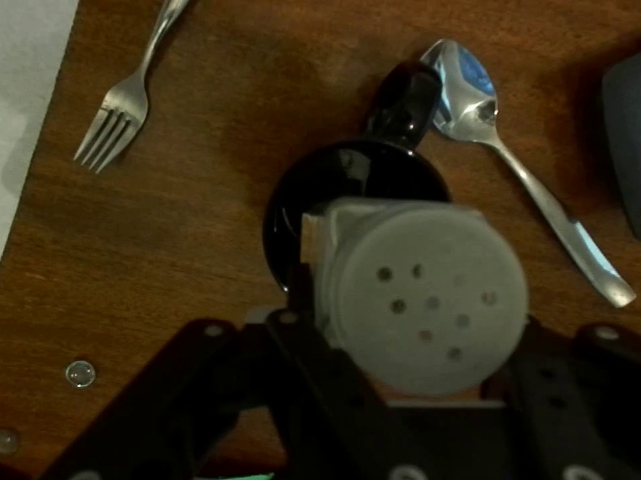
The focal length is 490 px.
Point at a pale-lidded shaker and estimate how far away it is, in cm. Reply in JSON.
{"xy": [430, 297], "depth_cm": 12.0}
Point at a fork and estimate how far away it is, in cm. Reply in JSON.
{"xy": [126, 107], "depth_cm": 27.9}
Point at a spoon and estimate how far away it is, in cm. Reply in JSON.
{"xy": [467, 87], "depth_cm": 26.6}
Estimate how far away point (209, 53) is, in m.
0.276
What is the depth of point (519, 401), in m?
0.090
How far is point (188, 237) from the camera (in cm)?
30.2
